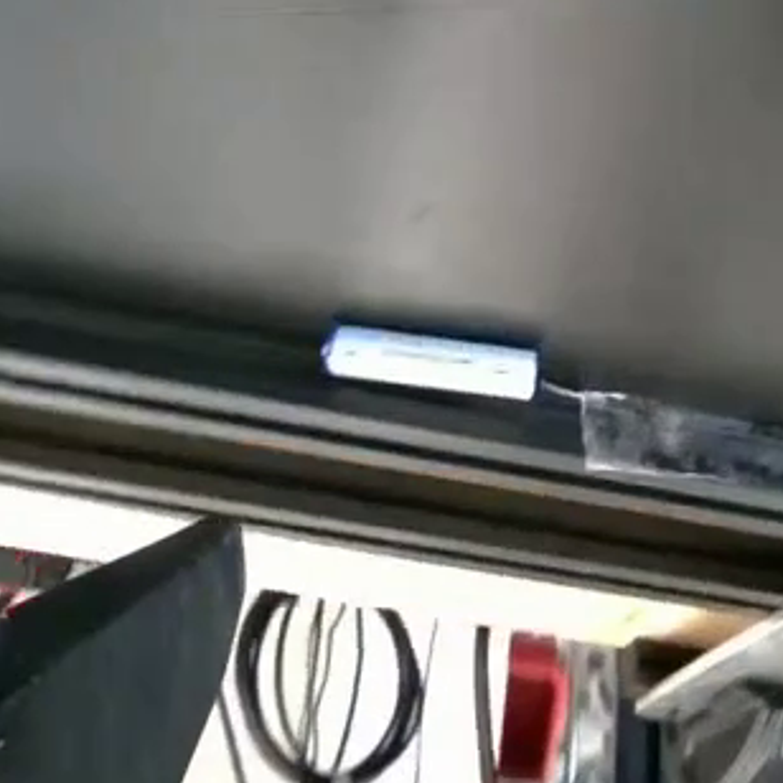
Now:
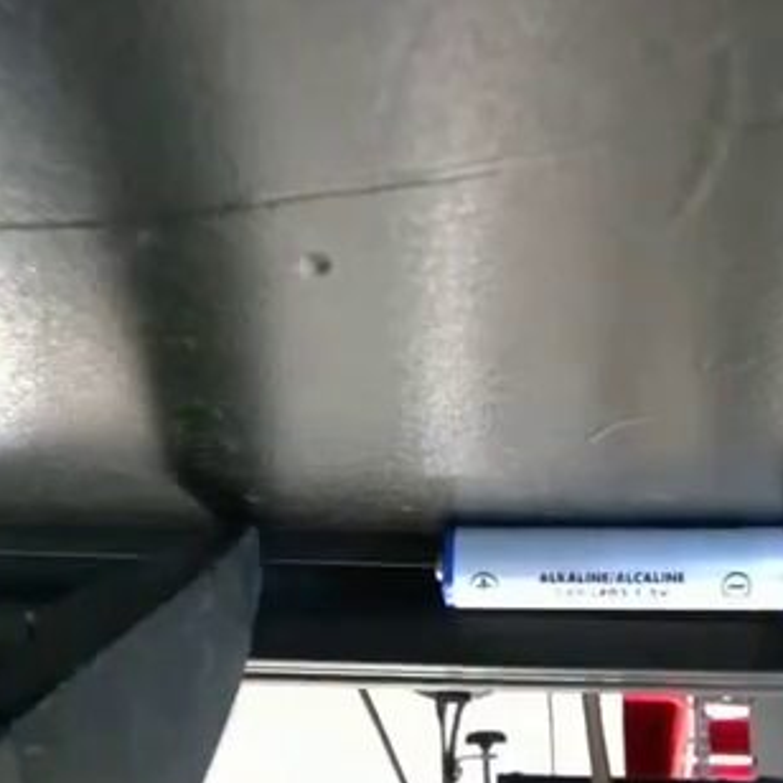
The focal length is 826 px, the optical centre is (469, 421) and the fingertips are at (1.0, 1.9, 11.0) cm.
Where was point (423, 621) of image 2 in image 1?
[311, 389]
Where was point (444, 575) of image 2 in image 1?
[327, 352]
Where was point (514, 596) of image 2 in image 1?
[366, 365]
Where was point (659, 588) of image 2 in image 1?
[454, 367]
